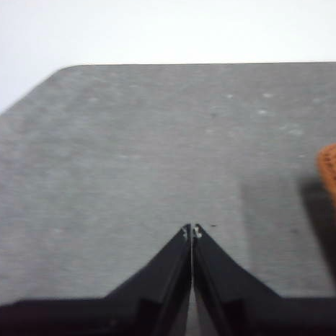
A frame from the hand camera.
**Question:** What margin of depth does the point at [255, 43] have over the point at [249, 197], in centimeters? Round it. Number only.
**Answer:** 37

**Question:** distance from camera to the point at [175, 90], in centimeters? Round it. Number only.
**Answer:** 60

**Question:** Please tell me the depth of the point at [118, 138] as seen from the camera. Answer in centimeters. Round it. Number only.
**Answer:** 46

